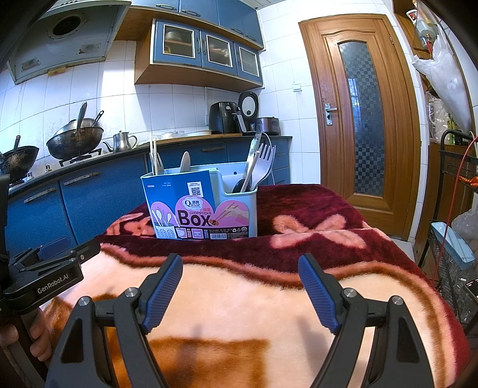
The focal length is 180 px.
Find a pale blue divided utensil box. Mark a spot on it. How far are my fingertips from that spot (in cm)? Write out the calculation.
Where the fingertips would meet: at (241, 257), depth ≈ 12.9 cm
Pale blue divided utensil box: at (193, 205), depth ≈ 26.3 cm
Forward = object depth - fingertip depth = 26.3 - 12.9 = 13.4 cm
Right of the fingertips ≈ -6.9 cm
Down from the fingertips ≈ -3.9 cm
Distance = √(forward² + right² + down²) = √(13.4² + (-6.9)² + (-3.9)²) = 15.6 cm
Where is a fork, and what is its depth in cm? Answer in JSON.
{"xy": [263, 167], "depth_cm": 27.4}
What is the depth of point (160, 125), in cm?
114.3
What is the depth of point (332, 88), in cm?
107.3
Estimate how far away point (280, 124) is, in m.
1.507
